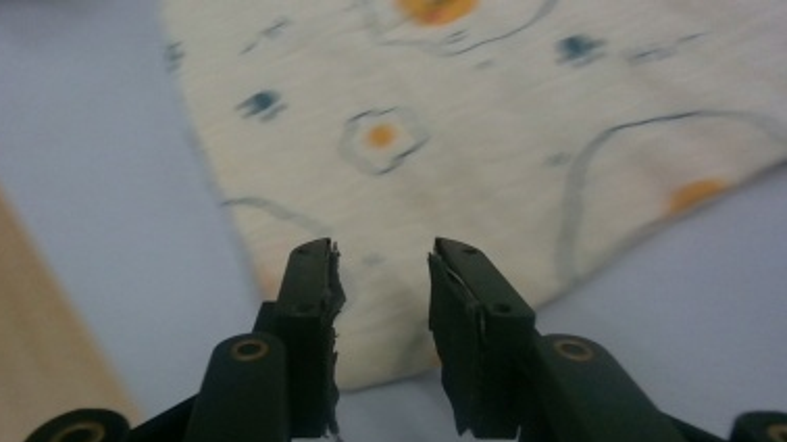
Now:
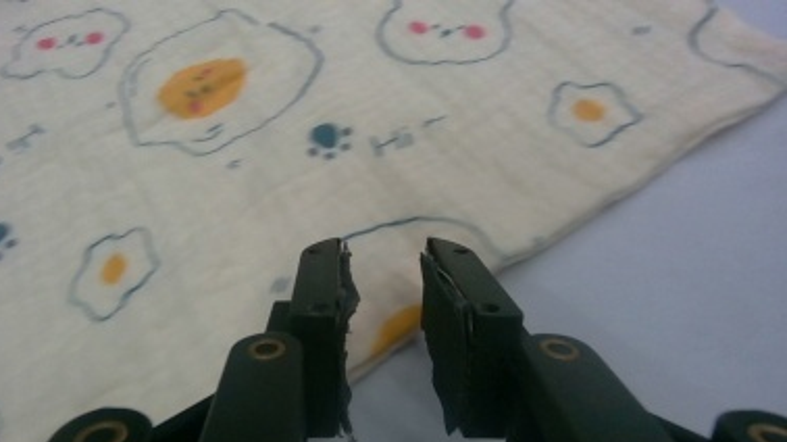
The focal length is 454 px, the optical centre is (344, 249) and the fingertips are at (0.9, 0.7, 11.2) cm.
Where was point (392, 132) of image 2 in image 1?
[647, 45]
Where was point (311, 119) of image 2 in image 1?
[559, 31]
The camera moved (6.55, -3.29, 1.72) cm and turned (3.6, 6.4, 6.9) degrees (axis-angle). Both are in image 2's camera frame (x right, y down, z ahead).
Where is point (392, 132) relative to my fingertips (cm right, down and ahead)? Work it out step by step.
Match in image 1: (647, 45)
Lens distortion: small
With the camera's turn undone = (647, 45) rotated by (-3.6, -6.4, -6.9) degrees = (550, 61)
Parallax in x = 550 - 392 = 158 px
Pixels from centre = 550 - 344 = 206 px
Depth = (focal length * move right - pixels from centre * move ahead) / parallax = (454 * 6.55 - 206 * 1.72) / 158 = (2973.7 - 354.32) / 158 = 2619.38 / 158 = 16.6 cm
Right of the camera = (x - centre x) * depth / focal length = (392 - 344) * 16.6 / 454 = 1.8 cm
Down from the camera = (y - centre y) * depth / focal length = (132 - 249) * 16.6 / 454 = -4.3 cm
Offset = (right, down, depth) - fingertips = (1.8, -4.3, 16.6) - (0.9, 0.7, 11.2) = (0.9, -5.0, 5.4) cm
Would the fingertips close on that exact spot? no
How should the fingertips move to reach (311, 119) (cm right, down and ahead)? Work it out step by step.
Match in image 1: (559, 31)
Lens distortion: small
With the camera's turn undone = (559, 31) rotated by (-3.6, -6.4, -6.9) degrees = (471, 54)
Parallax in x = 471 - 311 = 160 px
Pixels from centre = 471 - 344 = 127 px
Depth = (focal length * move right - pixels from centre * move ahead) / parallax = (454 * 6.55 - 127 * 1.72) / 160 = (2973.7 - 218.44) / 160 = 2755.26 / 160 = 17.2 cm
Right of the camera = (x - centre x) * depth / focal length = (311 - 344) * 17.2 / 454 = -1.3 cm
Down from the camera = (y - centre y) * depth / focal length = (119 - 249) * 17.2 / 454 = -4.9 cm
Offset = (right, down, depth) - fingertips = (-1.3, -4.9, 17.2) - (0.9, 0.7, 11.2) = (-2.2, -5.6, 6.0) cm
Would the fingertips close on that exact spot? no
